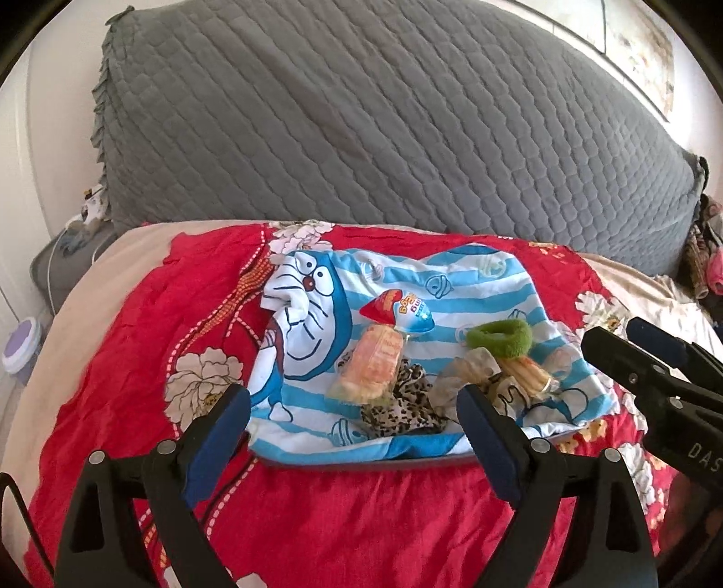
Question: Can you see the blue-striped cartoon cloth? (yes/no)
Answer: yes

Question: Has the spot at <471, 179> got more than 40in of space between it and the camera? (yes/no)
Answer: no

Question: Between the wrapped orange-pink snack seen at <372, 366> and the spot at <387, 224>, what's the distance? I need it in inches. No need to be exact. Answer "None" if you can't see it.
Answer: 15in

